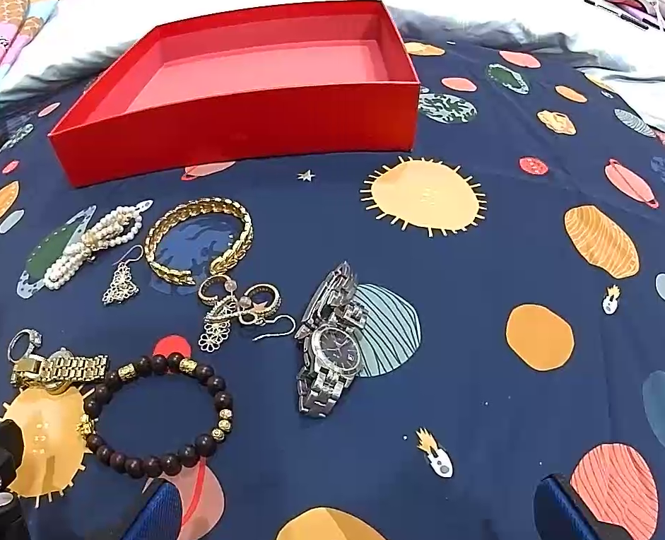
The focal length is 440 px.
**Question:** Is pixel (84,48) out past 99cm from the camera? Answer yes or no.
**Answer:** no

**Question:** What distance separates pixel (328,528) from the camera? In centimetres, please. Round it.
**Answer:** 13cm

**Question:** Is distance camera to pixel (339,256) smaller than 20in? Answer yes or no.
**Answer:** yes

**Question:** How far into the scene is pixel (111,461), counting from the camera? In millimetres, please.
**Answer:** 146mm

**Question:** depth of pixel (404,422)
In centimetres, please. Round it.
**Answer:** 16cm

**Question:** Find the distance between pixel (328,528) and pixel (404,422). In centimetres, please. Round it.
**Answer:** 5cm

